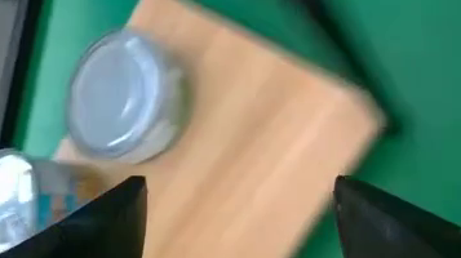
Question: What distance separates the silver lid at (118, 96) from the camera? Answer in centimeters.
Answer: 26.2

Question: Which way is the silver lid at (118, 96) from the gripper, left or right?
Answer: left

